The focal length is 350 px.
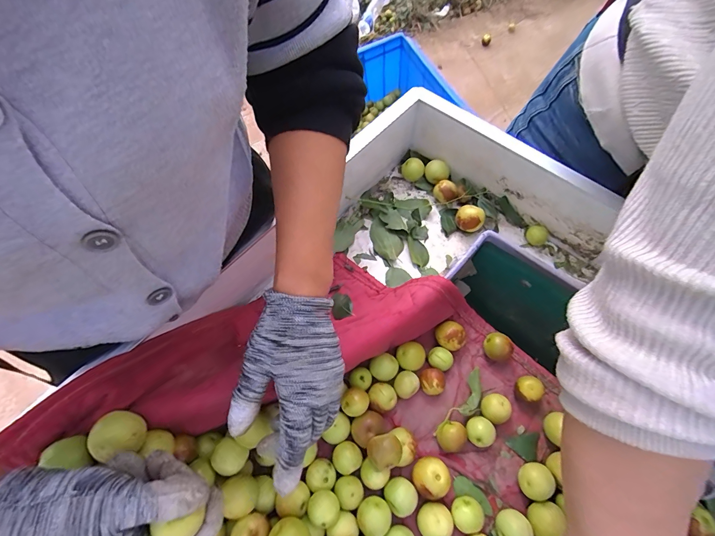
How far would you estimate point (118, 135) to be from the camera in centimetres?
14.9

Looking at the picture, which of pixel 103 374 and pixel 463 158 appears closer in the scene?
pixel 103 374

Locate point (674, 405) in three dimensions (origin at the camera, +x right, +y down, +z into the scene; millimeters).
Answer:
(165, 72, 181)

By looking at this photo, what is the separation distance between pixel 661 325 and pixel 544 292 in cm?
24.4

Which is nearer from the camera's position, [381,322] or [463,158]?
[381,322]

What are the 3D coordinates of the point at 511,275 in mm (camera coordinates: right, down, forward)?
(194, 9, 435)

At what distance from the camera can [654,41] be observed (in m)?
0.328

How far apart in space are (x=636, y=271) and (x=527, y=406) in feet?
0.867

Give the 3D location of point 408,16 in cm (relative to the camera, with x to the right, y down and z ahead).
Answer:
(25.6, -125.7, 173.4)

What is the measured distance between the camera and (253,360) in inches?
10.45

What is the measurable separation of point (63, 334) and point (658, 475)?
0.382m

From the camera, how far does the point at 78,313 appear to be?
231 mm

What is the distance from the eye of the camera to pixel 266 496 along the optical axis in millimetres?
337

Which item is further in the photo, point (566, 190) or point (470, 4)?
point (470, 4)

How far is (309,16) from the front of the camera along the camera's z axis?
0.799 ft

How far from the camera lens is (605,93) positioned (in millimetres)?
414

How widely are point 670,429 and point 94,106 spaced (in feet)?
1.033

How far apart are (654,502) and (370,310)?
264 millimetres

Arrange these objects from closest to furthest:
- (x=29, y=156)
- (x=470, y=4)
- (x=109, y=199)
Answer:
(x=29, y=156) < (x=109, y=199) < (x=470, y=4)

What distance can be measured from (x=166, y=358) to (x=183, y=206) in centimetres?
22.1

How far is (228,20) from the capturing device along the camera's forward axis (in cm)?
17.2

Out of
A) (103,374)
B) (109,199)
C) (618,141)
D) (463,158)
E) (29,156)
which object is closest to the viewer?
(29,156)

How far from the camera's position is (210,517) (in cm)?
24.2
